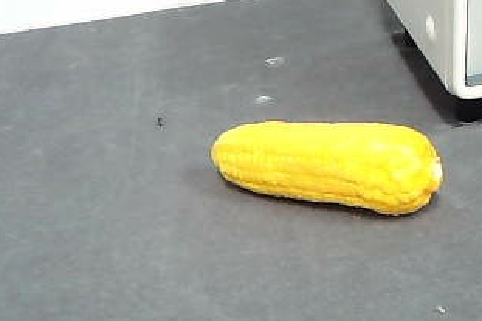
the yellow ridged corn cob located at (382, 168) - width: 1.6 in.
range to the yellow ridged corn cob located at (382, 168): 13.5 in.
